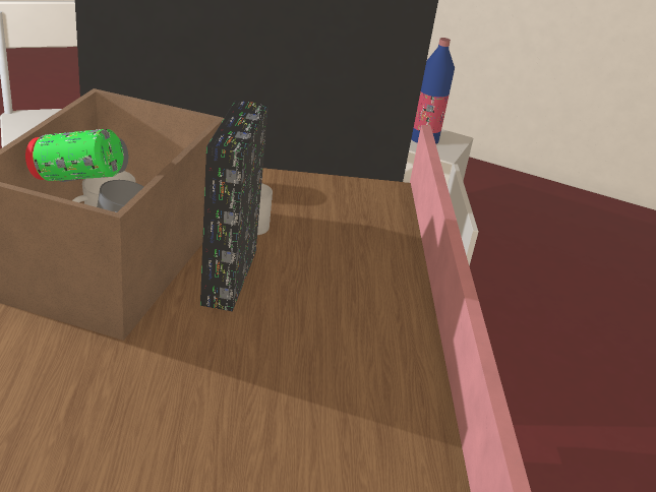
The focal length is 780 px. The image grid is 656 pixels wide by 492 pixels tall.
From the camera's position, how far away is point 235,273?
123.8cm

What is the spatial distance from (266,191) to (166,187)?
0.318m

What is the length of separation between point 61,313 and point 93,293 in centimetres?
8.2

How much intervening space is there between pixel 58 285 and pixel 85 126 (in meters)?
0.371

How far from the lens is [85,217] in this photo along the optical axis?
3.552 feet

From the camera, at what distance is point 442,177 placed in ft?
4.845

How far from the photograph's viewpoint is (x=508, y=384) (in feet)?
8.337

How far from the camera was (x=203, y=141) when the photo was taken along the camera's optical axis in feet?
4.298

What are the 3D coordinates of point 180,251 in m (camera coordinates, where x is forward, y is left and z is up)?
(1.331, 0.253, -0.010)

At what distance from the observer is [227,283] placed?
4.092ft

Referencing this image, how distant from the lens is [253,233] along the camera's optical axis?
1.361 meters

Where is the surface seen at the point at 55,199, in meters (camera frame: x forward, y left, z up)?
(1.086, 0.384, 0.065)

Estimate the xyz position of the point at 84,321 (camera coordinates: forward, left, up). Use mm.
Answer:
(1188, 374, -117)

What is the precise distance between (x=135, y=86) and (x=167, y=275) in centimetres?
70.4

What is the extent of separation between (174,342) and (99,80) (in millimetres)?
875

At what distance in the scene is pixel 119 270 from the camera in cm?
111.6

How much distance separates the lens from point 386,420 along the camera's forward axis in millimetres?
1116

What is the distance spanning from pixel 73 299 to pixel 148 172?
37.5 cm
